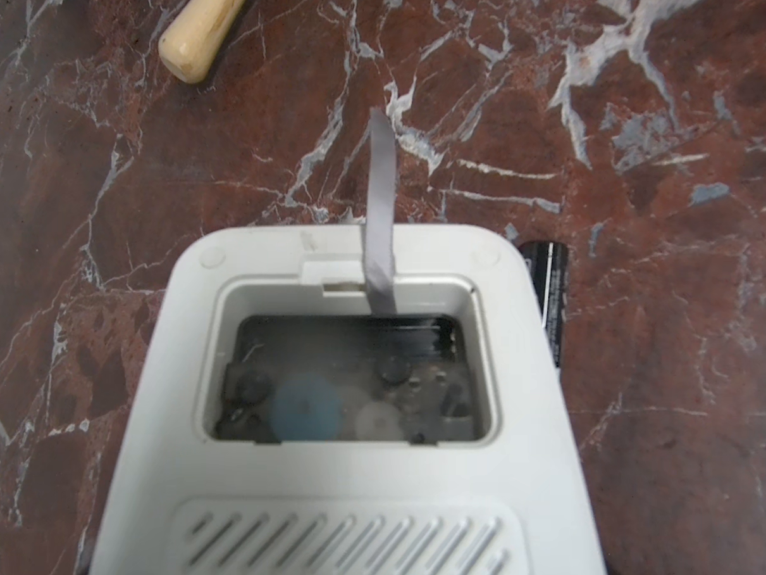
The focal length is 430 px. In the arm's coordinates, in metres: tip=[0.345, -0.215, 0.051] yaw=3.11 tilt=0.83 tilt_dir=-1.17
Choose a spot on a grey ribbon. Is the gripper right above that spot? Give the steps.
Grey ribbon: at (379, 287)
Going straight down, the gripper lands at: (346, 546)
Error right in the image ≈ 0.010 m
Error up in the image ≈ 0.053 m
Image right, in the arm's axes = (cos(yaw), sin(yaw)) = (cos(3.11), sin(3.11)) = (-1.000, 0.032)
Image up, in the arm's axes = (-sin(yaw), cos(yaw)) = (-0.032, -1.000)
Move = error right · image right + error up · image up = 0.010 · (-1.000, 0.032) + 0.053 · (-0.032, -1.000) = (-0.012, -0.053) m
Goal = tip + move = (0.345, -0.215) + (-0.012, -0.053) = (0.333, -0.268) m
Length of the move = √((-0.012)² + (-0.053)²) = 0.054 m
Lined up (within 0.02 m)? 0.054 ≥ 0.02, so no
